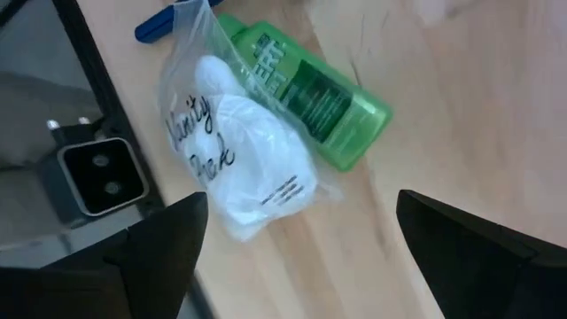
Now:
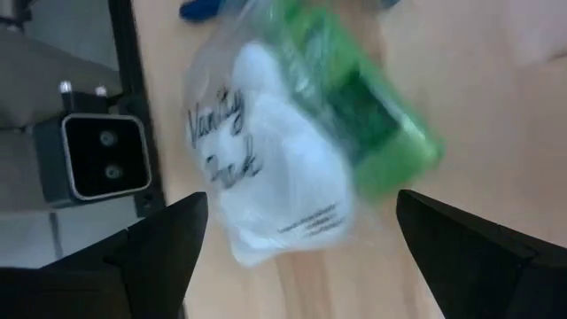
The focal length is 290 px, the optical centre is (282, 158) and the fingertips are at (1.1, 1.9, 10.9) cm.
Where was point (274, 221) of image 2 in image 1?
[254, 197]
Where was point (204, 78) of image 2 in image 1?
[172, 90]
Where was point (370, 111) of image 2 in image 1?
[324, 96]
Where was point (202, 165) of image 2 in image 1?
[187, 164]
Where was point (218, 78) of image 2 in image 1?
[184, 88]
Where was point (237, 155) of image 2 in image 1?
[214, 150]
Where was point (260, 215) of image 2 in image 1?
[243, 196]
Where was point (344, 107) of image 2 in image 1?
[299, 96]
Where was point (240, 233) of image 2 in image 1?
[230, 215]
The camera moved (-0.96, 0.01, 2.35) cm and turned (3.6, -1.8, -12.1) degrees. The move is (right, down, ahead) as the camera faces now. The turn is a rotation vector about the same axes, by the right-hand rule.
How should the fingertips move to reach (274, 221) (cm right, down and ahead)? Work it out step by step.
Same point in image 1: (254, 197)
Lens distortion: small
With the camera's turn undone = (254, 197) rotated by (-3.6, 1.8, 12.1) degrees = (253, 210)
Disparity in x = 253 − 274 = -21 px
Pixels from centre = 253 − 282 = -29 px
Depth = (focal length × move right − pixels from centre × move ahead) ÷ disparity = (290 × (-0.96) − (-29) × 2.35) ÷ (-21) = (-278.4 − (-68.15)) ÷ (-21) = -210.25 ÷ (-21) = 10.0 cm
Right of the camera = (x − centre x) × depth ÷ focal length = (274 − 282) × 10.0 ÷ 290 = -0.3 cm
Down from the camera = (y − centre y) × depth ÷ focal length = (221 − 158) × 10.0 ÷ 290 = 2.2 cm
Offset = (right, down, depth) − fingertips = (-0.3, 2.2, 10.0) − (1.1, 1.9, 10.9) = (-1.4, 0.3, -0.9) cm
Between the fingers? yes
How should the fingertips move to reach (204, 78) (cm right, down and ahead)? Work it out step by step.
Same point in image 1: (172, 90)
Lens distortion: small
With the camera's turn undone = (172, 90) rotated by (-3.6, 1.8, 12.1) degrees = (198, 90)
Disparity in y = 90 − 78 = 12 px
Pixels from centre = 90 − 158 = -68 px
Depth = (focal length × move down − pixels from centre × move ahead) ÷ disparity = (290 × 0.01 − (-68) × 2.35) ÷ 12 = (2.9 − (-159.8)) ÷ 12 = 162.7 ÷ 12 = 13.6 cm
Right of the camera = (x − centre x) × depth ÷ focal length = (204 − 282) × 13.6 ÷ 290 = -3.7 cm
Down from the camera = (y − centre y) × depth ÷ focal length = (78 − 158) × 13.6 ÷ 290 = -3.8 cm
Offset = (right, down, depth) − fingertips = (-3.7, -3.8, 13.6) − (1.1, 1.9, 10.9) = (-4.8, -5.7, 2.7) cm
Between the fingers? no
